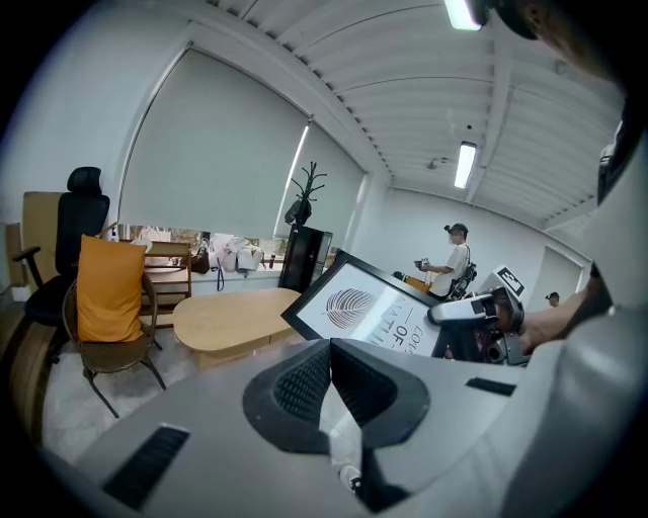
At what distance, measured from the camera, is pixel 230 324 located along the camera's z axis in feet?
2.403

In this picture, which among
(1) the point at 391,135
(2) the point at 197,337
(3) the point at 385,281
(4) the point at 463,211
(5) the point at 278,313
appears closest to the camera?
(3) the point at 385,281

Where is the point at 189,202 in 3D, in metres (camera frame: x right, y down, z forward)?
(-1.298, -0.542, 1.110)

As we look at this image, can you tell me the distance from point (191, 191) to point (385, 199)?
394.5cm

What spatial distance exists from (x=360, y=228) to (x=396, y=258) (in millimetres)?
1195

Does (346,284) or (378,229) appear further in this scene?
(378,229)

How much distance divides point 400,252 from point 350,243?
1.302 meters

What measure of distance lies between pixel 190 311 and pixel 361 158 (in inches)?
129.11

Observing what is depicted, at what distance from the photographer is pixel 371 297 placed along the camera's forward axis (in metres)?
0.215

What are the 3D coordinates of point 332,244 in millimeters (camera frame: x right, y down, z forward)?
(111, -313, 3035)

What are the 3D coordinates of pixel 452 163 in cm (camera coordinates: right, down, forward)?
(215.6, -167.3, 193.5)

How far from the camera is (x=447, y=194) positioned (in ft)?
9.151

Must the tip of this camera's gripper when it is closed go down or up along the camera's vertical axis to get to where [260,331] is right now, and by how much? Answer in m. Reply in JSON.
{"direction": "down", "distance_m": 0.351}

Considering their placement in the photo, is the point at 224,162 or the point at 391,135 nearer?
the point at 224,162

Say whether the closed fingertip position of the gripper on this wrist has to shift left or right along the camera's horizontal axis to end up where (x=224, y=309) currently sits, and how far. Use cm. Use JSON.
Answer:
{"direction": "left", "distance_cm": 65.2}

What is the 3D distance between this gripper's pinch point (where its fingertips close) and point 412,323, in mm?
136

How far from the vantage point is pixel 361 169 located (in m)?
2.910

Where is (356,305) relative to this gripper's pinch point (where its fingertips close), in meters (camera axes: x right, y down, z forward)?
(0.034, 0.011, 0.100)

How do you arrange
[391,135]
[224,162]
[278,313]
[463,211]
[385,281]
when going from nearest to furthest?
[385,281] < [278,313] < [224,162] < [391,135] < [463,211]

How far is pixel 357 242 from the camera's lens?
337.6 centimetres

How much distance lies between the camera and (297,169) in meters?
1.857

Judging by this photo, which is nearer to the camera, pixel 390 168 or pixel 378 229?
pixel 390 168

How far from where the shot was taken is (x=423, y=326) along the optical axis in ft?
0.590

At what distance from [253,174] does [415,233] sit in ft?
11.371

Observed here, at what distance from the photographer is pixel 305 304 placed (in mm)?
218

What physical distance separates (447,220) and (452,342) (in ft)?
12.785

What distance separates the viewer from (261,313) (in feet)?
3.081
